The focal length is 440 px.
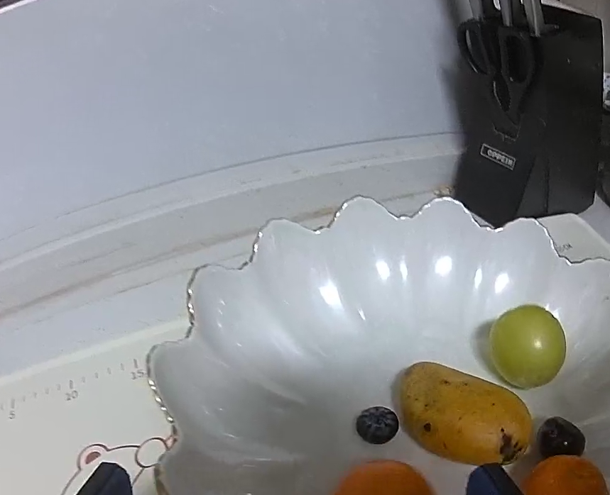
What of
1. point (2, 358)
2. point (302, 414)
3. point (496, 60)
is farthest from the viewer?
point (496, 60)

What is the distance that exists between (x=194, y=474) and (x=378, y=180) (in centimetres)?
34.8

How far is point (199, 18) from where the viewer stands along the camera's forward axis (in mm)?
304

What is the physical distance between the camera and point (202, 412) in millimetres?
187

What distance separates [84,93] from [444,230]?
285mm

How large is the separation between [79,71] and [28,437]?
26.3 centimetres

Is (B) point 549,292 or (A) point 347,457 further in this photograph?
(B) point 549,292

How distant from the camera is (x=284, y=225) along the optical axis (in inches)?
10.76

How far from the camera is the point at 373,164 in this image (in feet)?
1.400

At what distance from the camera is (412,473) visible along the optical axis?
15.8cm

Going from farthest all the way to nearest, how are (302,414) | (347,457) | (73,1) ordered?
(73,1), (302,414), (347,457)

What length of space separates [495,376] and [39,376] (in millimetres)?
311

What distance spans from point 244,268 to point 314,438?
0.105m

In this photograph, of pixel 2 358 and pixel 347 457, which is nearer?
pixel 347 457

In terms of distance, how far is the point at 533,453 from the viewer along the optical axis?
7.64 inches

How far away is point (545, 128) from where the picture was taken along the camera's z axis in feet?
1.126

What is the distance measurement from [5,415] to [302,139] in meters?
0.335

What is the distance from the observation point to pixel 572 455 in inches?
6.86

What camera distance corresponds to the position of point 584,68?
1.059 feet

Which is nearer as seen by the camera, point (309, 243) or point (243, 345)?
point (243, 345)

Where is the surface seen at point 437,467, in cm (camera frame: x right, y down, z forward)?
(6.9, 10.9, 19.3)

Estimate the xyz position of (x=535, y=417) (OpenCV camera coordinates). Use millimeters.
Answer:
(138, 94, 219)

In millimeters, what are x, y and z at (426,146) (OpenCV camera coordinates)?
(129, -114, 454)
